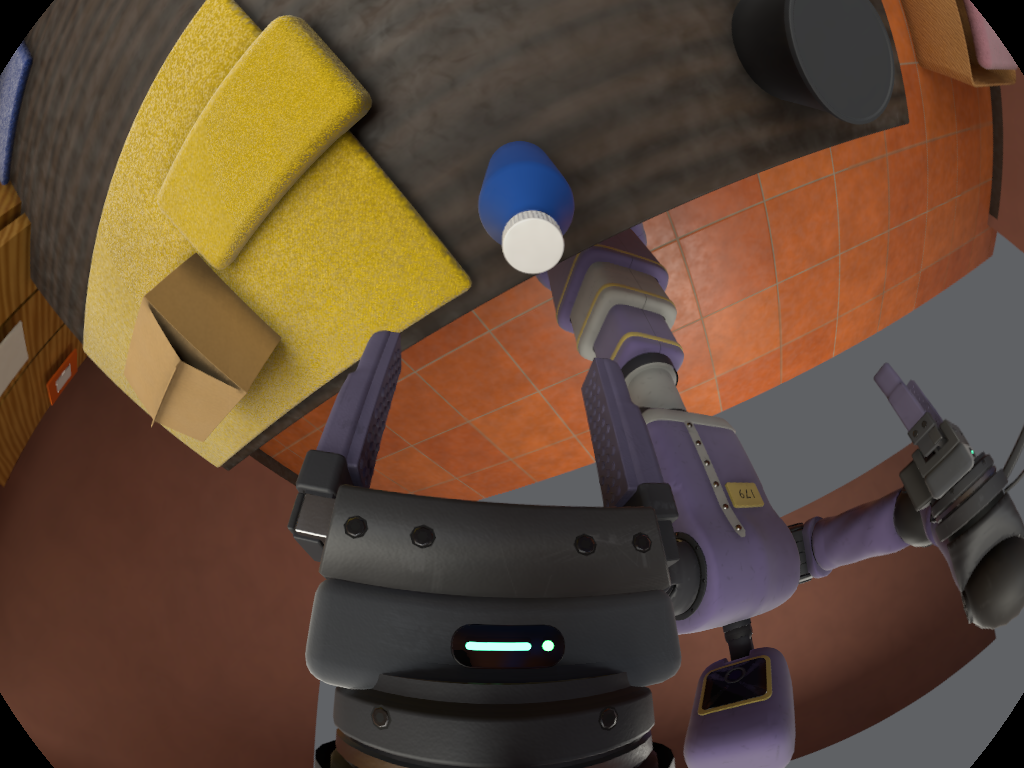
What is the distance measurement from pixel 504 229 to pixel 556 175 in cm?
7.6

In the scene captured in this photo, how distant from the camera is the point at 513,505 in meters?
0.070

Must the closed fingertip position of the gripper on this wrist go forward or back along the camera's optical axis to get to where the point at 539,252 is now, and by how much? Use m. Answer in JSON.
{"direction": "forward", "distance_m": 0.069}

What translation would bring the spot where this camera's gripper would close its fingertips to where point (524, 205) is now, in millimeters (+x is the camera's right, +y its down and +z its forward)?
(14, -106, 81)

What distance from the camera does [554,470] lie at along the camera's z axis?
2.387 metres

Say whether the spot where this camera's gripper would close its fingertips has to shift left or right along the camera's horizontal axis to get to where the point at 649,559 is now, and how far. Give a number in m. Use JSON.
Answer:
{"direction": "right", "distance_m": 0.034}

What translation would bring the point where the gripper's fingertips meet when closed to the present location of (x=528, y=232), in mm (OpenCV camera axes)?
(15, -77, 61)

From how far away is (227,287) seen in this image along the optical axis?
437mm

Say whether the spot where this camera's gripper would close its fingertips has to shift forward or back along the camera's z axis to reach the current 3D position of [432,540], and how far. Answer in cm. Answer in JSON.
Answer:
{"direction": "back", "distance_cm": 6.9}

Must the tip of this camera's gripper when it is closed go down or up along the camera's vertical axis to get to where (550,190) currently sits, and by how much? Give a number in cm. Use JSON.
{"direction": "up", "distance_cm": 12.5}

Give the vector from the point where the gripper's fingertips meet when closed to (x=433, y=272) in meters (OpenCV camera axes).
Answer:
(-0.098, -0.140, 0.325)

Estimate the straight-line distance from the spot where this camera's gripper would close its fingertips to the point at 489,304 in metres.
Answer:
1.402

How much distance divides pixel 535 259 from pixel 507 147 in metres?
0.212

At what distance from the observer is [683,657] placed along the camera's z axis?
3.150 meters

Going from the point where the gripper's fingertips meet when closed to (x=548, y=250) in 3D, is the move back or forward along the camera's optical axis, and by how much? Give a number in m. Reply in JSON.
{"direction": "forward", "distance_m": 0.068}

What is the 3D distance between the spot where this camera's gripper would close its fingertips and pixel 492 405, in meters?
1.802

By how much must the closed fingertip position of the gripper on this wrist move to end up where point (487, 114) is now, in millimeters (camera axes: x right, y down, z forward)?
(-23, -302, 204)

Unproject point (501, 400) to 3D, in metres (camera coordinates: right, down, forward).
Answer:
(-0.055, 0.087, 1.898)

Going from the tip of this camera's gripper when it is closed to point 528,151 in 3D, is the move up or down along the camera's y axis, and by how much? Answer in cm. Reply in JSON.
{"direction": "up", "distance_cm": 20.1}

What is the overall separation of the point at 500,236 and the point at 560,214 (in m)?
0.045
